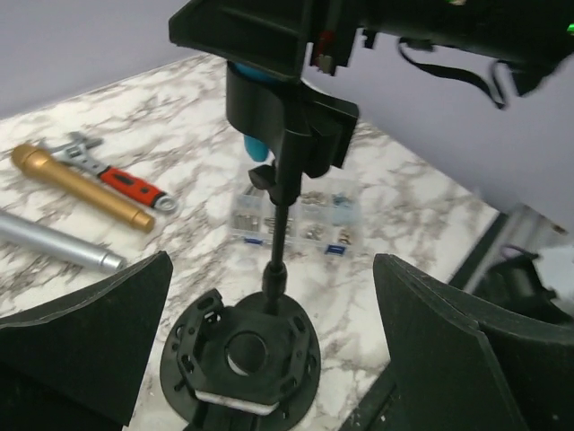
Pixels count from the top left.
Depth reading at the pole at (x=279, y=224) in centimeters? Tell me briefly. Close to 27.7 cm.
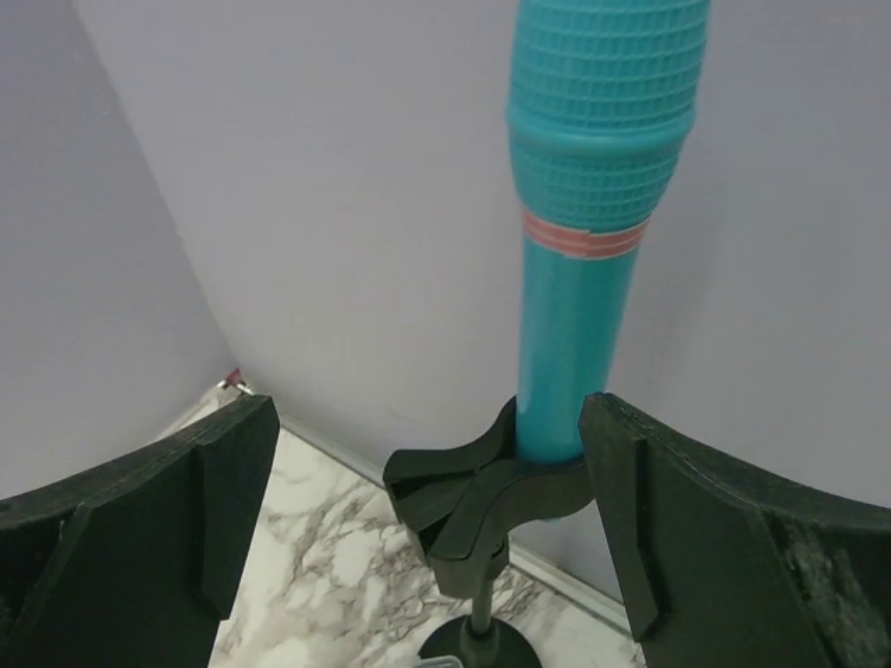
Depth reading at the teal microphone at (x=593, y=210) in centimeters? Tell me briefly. Close to 13.6 cm.
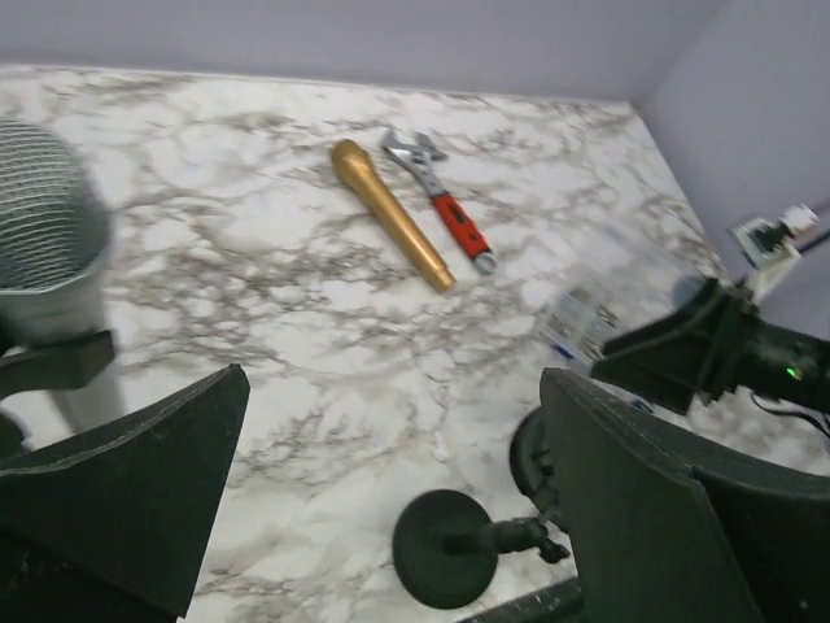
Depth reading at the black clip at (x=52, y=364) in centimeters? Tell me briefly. Close to 19.4 cm.
